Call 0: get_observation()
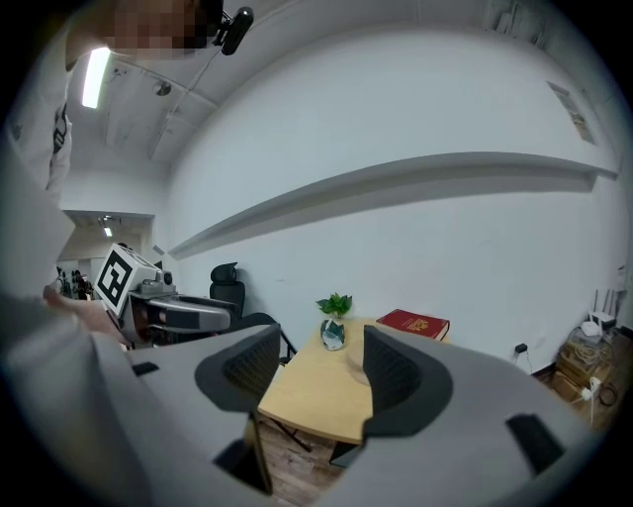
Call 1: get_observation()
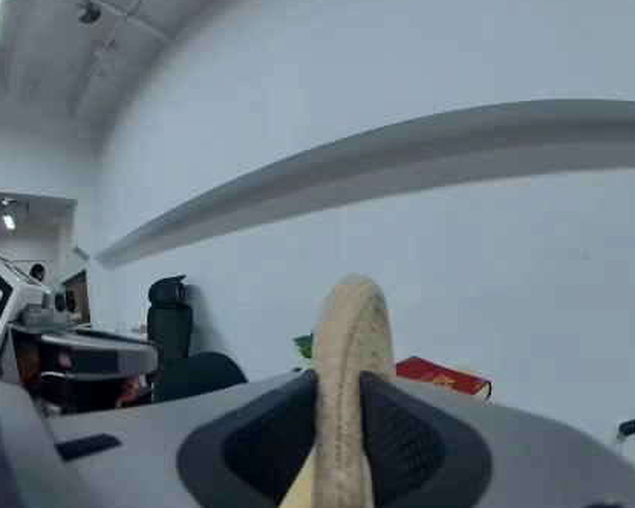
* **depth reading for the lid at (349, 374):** 96 millimeters
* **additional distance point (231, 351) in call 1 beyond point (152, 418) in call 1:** 1073 millimeters
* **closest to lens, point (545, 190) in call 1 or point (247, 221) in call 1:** point (545, 190) in call 1
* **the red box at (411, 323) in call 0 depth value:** 565 millimeters
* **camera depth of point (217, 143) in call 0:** 1113 millimeters
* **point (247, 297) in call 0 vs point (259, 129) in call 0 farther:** point (247, 297) in call 0
